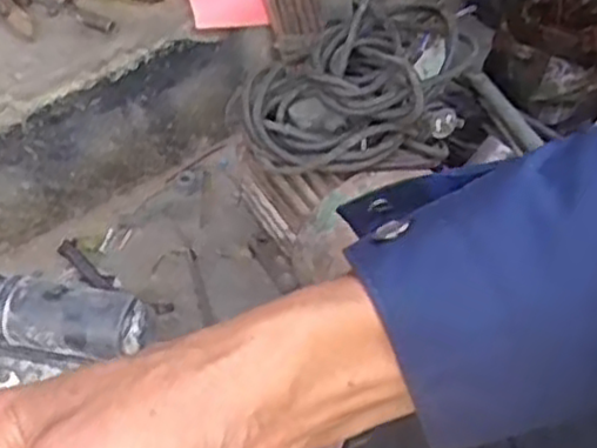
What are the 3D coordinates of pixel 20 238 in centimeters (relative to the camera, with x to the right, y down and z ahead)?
(-33.1, 1.7, 102.9)

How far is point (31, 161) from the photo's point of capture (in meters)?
0.991

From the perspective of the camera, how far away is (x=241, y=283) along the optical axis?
0.967 m

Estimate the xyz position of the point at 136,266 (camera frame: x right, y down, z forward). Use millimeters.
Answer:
(-189, 49, 1010)

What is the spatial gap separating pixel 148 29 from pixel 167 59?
0.041 m

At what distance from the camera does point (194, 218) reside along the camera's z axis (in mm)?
1062

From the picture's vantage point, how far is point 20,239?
102.9 centimetres

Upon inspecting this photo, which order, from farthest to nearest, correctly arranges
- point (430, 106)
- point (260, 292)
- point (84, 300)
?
point (260, 292) → point (430, 106) → point (84, 300)

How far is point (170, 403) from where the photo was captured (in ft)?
0.837

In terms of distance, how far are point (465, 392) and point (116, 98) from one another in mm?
796

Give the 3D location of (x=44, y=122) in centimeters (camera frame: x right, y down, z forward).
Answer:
(-28.8, -11.4, 97.3)

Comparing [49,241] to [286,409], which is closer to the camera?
[286,409]

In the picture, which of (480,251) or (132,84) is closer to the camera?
(480,251)

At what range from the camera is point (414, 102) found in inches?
30.28

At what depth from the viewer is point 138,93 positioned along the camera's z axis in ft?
3.415

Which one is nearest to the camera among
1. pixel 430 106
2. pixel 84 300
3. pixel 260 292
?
pixel 84 300

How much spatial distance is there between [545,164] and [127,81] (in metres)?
0.772

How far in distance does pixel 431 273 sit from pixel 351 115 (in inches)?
20.38

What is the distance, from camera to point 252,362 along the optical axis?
275 mm

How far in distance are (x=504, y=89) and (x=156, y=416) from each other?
0.872 meters

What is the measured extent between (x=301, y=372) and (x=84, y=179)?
32.37 inches

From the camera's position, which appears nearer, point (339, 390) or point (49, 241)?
point (339, 390)

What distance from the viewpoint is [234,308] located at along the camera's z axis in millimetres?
947
